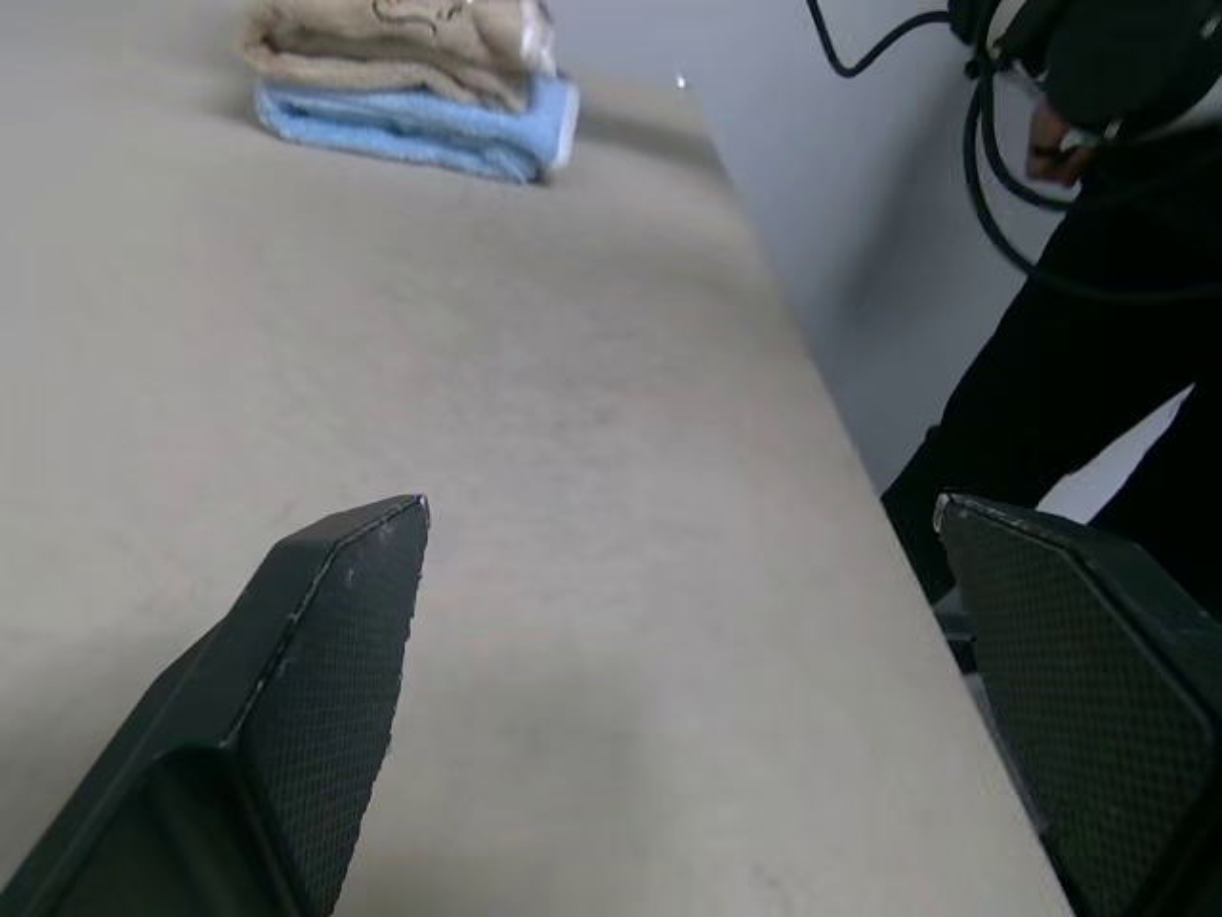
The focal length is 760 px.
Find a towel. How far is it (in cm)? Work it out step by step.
Position in the image: (426, 128)
Edges: (278, 135), (574, 127)
Size in pixels = sqrt((574 - 278)^2 + (135 - 127)^2) = 296 px
Physical size: about 16.0 cm
Distance = focal length * physical size / size in pixels = 760 * 16.0 / 296 = 41.1 cm
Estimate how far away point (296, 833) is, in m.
0.064
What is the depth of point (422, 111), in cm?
39.6
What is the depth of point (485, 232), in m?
0.366
